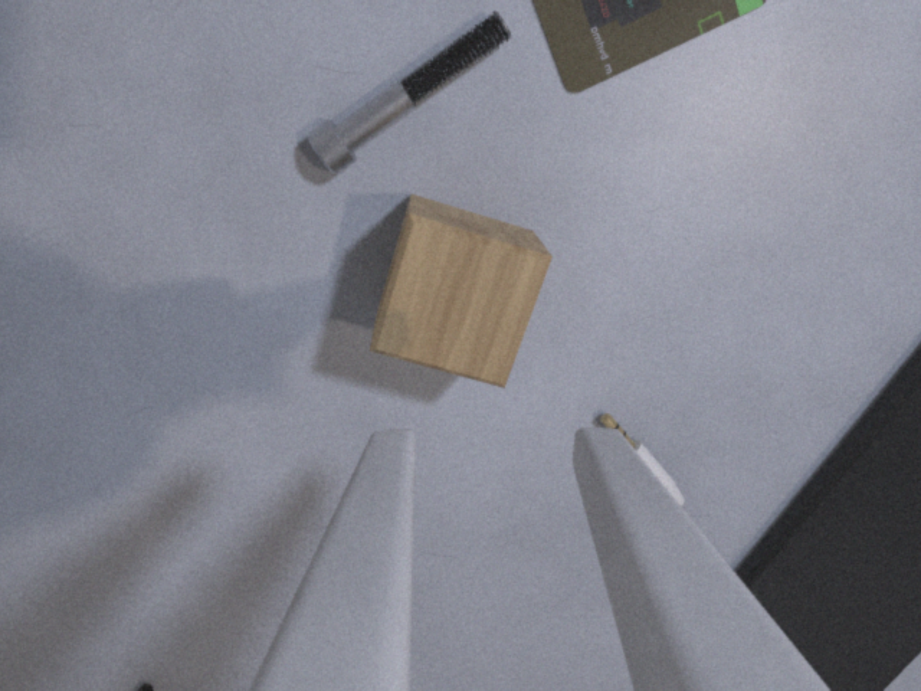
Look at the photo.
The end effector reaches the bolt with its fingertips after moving 1.6 cm left, 3.8 cm up and 9.4 cm forward.
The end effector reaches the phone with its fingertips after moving 13.8 cm right, 8.1 cm down and 8.0 cm forward.
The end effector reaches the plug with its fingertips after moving 5.6 cm right, 6.5 cm down and 8.4 cm forward.
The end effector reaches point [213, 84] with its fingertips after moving 6.5 cm left, 3.9 cm up and 10.4 cm forward.
